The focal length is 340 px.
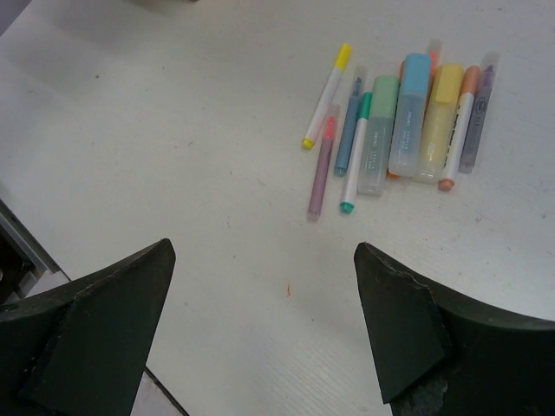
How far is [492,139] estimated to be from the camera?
296 mm

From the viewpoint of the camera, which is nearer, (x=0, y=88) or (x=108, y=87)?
(x=108, y=87)

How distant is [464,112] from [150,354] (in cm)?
36.8

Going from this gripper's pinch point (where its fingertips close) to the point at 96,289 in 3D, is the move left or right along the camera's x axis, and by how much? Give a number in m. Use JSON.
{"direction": "left", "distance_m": 0.042}

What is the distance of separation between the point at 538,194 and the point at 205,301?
0.305m

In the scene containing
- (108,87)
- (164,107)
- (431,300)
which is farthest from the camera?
(108,87)

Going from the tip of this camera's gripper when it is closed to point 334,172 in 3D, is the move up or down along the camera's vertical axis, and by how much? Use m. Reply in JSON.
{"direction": "up", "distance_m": 0.055}

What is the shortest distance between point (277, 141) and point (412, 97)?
0.445 ft

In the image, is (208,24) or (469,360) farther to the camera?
(208,24)

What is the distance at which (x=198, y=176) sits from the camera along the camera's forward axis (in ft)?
1.216

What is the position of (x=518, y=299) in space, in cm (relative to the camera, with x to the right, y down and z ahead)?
(18.4, 6.6, 25.7)

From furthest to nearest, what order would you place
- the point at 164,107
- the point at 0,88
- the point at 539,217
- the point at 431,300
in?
the point at 0,88 > the point at 164,107 > the point at 539,217 > the point at 431,300

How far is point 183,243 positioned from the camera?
352mm

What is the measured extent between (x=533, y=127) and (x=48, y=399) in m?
0.365

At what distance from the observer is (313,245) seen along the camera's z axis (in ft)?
1.029

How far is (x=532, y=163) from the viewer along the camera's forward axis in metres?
0.282

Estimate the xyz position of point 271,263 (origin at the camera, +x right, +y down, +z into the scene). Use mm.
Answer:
(-6, 47, 319)

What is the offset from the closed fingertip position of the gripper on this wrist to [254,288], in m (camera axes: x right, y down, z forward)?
(-0.015, 0.053, 0.168)

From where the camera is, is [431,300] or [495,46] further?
[495,46]

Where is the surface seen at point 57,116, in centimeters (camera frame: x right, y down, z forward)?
(-30.5, -13.4, 46.5)

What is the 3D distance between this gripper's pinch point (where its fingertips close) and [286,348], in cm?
17.7

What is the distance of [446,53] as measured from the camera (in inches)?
13.04

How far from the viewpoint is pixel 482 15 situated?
333 millimetres

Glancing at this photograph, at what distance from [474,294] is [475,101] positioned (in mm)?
170

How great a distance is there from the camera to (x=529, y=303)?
0.254 m

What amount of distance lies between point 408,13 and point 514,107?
15.0 cm

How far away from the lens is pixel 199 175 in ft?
1.215
